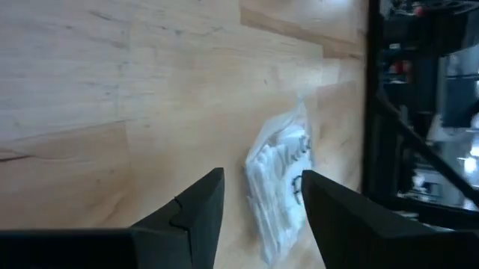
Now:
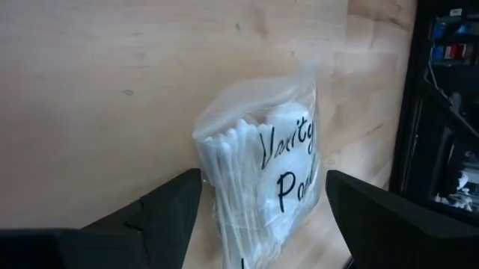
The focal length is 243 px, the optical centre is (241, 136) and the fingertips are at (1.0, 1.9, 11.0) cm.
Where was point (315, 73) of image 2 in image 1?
[307, 103]
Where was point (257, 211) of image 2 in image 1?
[280, 206]
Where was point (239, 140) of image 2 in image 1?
[268, 159]
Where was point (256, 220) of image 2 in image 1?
[280, 212]
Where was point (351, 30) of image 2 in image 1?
[326, 69]
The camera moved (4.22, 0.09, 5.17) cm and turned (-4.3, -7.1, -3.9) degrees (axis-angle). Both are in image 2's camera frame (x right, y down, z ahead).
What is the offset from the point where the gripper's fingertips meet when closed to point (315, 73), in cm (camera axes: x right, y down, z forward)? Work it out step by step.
Match in image 1: (307, 103)
Lens distortion: small
Without the rotation = (307, 103) rotated by (4.3, 7.1, 3.9) degrees = (345, 88)
Disparity in x = 345 − 315 = 30 px
Pixels from centre = 345 − 241 = 104 px
Depth = (focal length × move right − pixels from centre × move ahead) ÷ disparity = (243 × 4.22 − 104 × 5.17) ÷ 30 = (1025.46 − 537.68) ÷ 30 = 487.78 ÷ 30 = 16.3 cm
Right of the camera = (x − centre x) × depth ÷ focal length = (315 − 241) × 16.3 ÷ 243 = 5.0 cm
Down from the camera = (y − centre y) × depth ÷ focal length = (73 − 136) × 16.3 ÷ 243 = -4.2 cm
Offset = (right, down, depth) − fingertips = (5.0, -4.2, 16.3) − (1.0, 1.9, 11.0) = (4.0, -6.1, 5.3) cm
Would closing now pinch that exact spot? no
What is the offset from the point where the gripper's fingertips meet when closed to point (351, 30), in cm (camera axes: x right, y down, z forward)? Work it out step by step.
Match in image 1: (326, 69)
Lens distortion: small
Without the rotation = (326, 69) rotated by (4.3, 7.1, 3.9) degrees = (370, 52)
Disparity in y = 52 − 30 = 22 px
Pixels from centre = 52 − 136 = -84 px
Depth = (focal length × move down − pixels from centre × move ahead) ÷ disparity = (243 × 0.09 − (-84) × 5.17) ÷ 22 = (21.87 − (-434.28)) ÷ 22 = 456.15 ÷ 22 = 20.7 cm
Right of the camera ≈ 9.4 cm
Down from the camera ≈ -9.2 cm
Offset = (right, down, depth) − fingertips = (9.4, -9.2, 20.7) − (1.0, 1.9, 11.0) = (8.4, -11.1, 9.7) cm
Would closing now pinch that exact spot? no
